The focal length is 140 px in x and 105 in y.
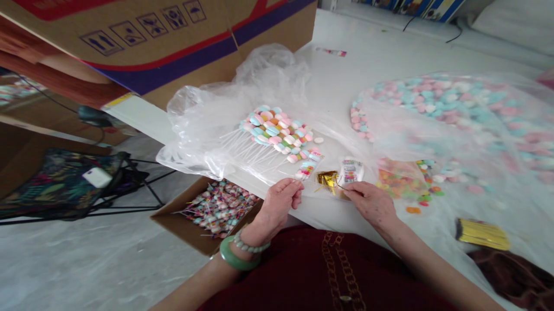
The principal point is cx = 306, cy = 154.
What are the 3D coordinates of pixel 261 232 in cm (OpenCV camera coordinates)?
(-7.0, 16.2, 21.8)

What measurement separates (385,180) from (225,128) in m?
0.456

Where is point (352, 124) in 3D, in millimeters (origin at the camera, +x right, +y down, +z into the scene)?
(141, -127, 425)

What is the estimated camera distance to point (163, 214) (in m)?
0.558

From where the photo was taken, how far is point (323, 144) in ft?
1.301

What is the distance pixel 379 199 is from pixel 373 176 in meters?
0.123

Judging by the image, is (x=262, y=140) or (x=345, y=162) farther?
(x=345, y=162)

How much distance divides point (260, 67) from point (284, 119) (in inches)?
9.46

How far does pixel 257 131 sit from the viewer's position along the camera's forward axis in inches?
12.84

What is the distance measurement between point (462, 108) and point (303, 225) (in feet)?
1.736

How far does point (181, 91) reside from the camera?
1.002 ft

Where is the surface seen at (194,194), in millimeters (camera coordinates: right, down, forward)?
(-495, 228, 619)

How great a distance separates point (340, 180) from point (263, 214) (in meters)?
0.205

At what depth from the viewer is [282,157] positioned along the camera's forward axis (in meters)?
0.373

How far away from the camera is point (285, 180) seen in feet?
0.943

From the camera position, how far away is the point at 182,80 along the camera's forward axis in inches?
13.60

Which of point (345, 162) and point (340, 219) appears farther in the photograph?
point (345, 162)

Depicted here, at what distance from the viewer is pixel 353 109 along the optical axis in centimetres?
42.7

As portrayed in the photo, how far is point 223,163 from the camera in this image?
298mm

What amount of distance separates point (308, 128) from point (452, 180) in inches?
16.41
